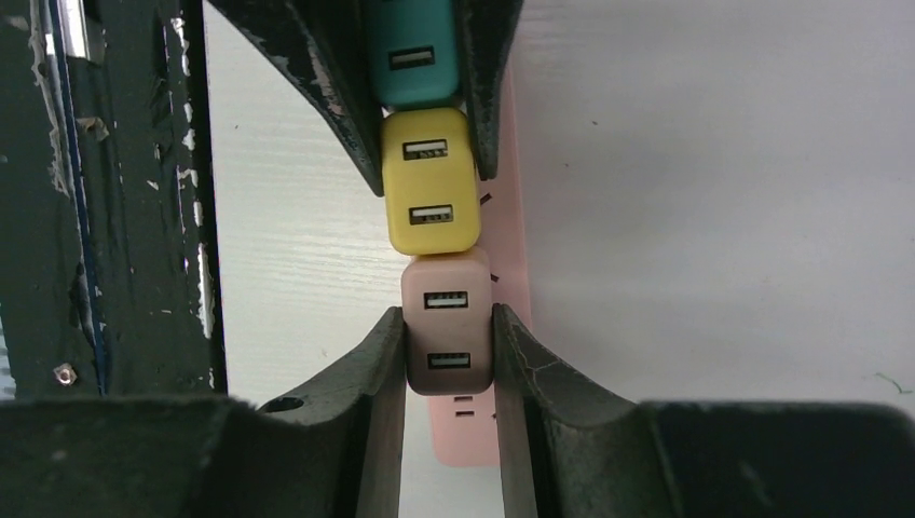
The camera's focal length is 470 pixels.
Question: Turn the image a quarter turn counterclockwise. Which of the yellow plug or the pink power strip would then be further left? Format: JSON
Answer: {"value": "the yellow plug"}

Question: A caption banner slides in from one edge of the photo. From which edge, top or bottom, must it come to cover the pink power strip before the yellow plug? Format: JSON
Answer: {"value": "bottom"}

